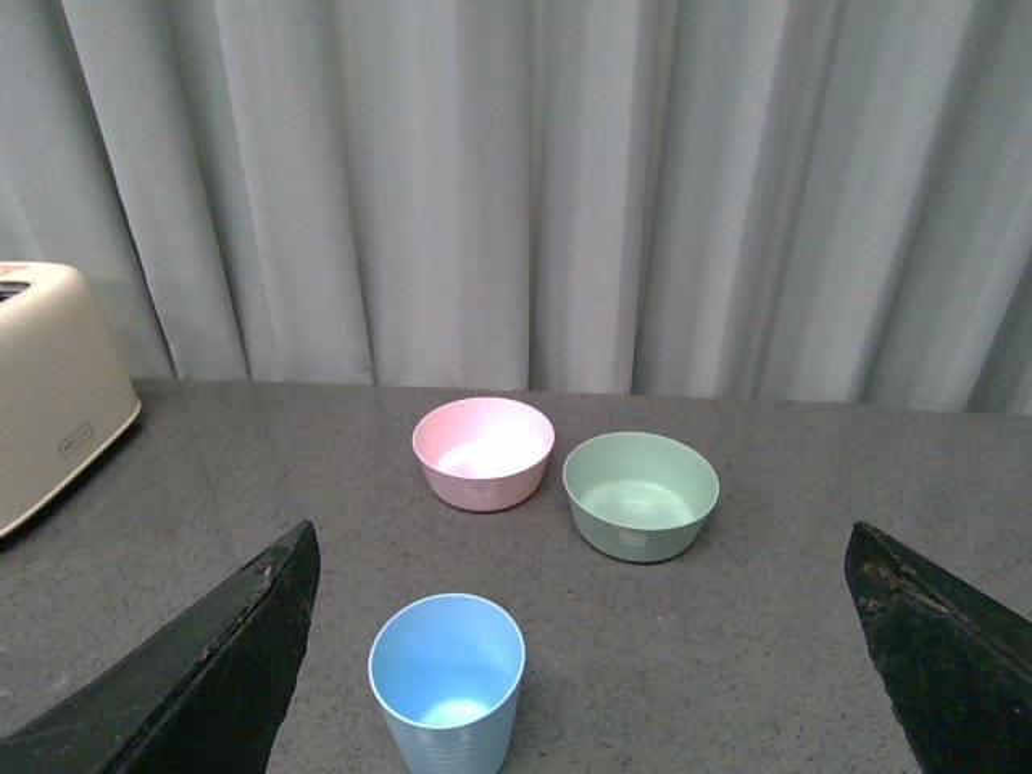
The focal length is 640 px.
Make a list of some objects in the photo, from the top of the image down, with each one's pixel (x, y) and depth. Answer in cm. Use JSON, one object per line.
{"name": "gray curtain", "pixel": [745, 199], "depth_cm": 59.7}
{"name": "cream toaster", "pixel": [66, 394], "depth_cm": 54.0}
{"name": "pink bowl", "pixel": [476, 453], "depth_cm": 60.0}
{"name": "green bowl", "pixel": [636, 497], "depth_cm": 54.7}
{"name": "light blue cup", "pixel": [445, 671], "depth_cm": 37.5}

